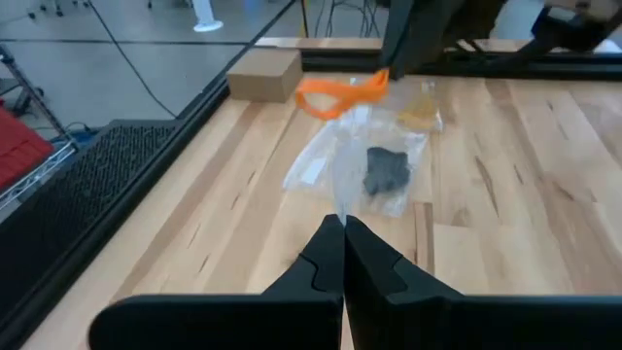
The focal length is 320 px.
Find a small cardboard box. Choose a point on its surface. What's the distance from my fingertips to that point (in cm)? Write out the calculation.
Where the fingertips would meet: pixel (342, 233), depth ≈ 11.0 cm
Small cardboard box: pixel (264, 76), depth ≈ 53.3 cm
Ahead = object depth - fingertip depth = 53.3 - 11.0 = 42.3 cm
Right of the fingertips ≈ -9.3 cm
Down from the fingertips ≈ -19.1 cm
Total distance = sqrt(ahead^2 + right^2 + down^2) = sqrt(42.3^2 + (-9.3)^2 + (-19.1)^2) = 47.3 cm
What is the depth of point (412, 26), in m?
0.15
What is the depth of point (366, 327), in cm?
7.2
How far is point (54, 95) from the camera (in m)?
2.42
